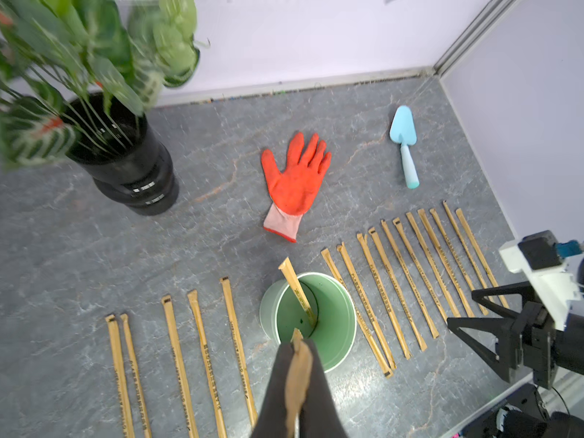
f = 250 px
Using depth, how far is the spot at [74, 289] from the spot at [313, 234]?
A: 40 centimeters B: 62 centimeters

A

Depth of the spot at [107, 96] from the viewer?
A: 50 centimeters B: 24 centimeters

B

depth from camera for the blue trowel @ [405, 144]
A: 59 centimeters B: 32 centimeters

A

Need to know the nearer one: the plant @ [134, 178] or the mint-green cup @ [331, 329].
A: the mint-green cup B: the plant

B

